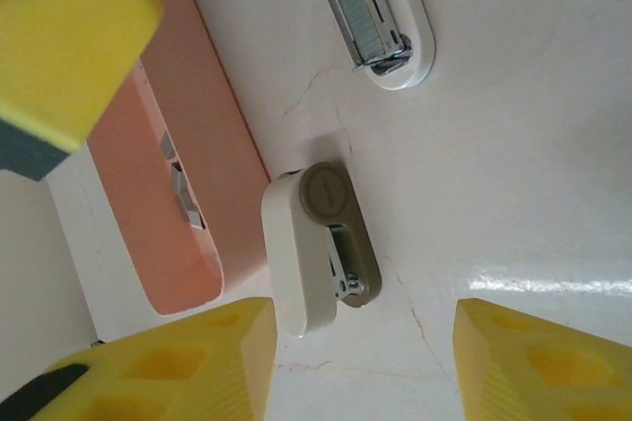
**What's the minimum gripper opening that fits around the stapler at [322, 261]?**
4 centimetres

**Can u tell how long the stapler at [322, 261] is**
6 centimetres

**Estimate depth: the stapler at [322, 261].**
18 centimetres

